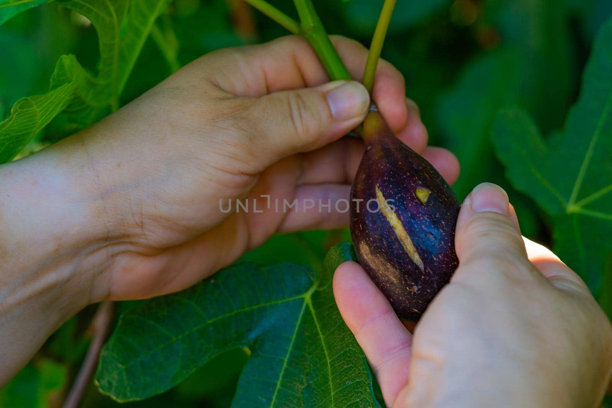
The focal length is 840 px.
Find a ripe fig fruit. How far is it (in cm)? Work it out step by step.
Location: (402, 221)
Edges: (376, 112), (420, 314)
Span in the image = sqrt((420 - 376)**2 + (314 - 112)**2) = 207 px
Physical span ~ 7.3 cm
Distance from the camera = focal length * physical span / span in the image = 840 * 7.3 / 207 = 29.6 cm
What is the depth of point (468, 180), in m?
0.424
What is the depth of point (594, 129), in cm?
36.7
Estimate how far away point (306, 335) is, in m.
0.330
